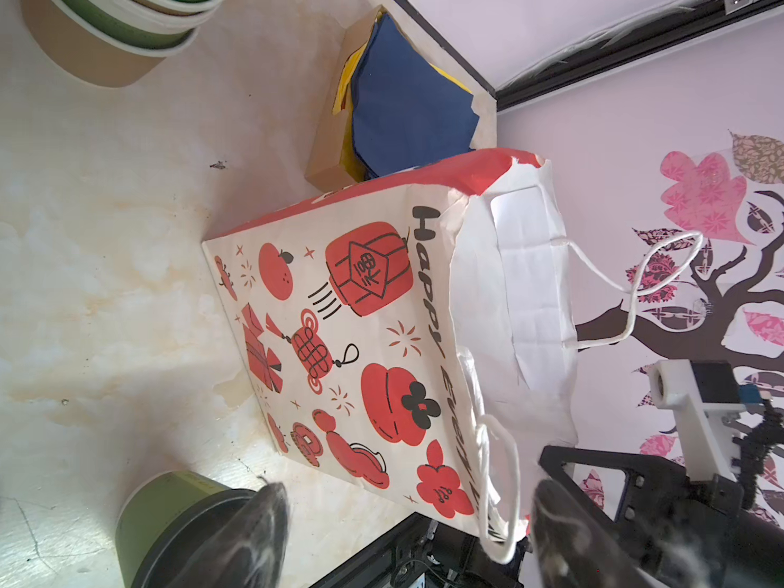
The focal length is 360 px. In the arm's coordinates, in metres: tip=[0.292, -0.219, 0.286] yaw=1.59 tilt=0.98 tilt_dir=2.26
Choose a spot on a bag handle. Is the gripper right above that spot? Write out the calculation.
Bag handle: at (498, 550)
Going straight down, the gripper lands at: (126, 394)
Gap right in the picture ≈ 0.118 m
Gap up in the picture ≈ -0.071 m
Picture right, in the arm's axes = (cos(yaw), sin(yaw)) = (cos(1.59), sin(1.59)) = (-0.019, 1.000)
Picture up, in the arm's axes = (-sin(yaw), cos(yaw)) = (-1.000, -0.019)
Move = gap right * picture right + gap up * picture up = 0.118 * (-0.019, 1.000) + (-0.071) * (-1.000, -0.019) = (0.069, 0.119) m
Goal = tip + move = (0.292, -0.219) + (0.069, 0.119) = (0.361, -0.100) m
Length of the move = sqrt(0.069^2 + 0.119^2) = 0.138 m
Lined up (within 0.02 m)? 0.138 >= 0.02, so no
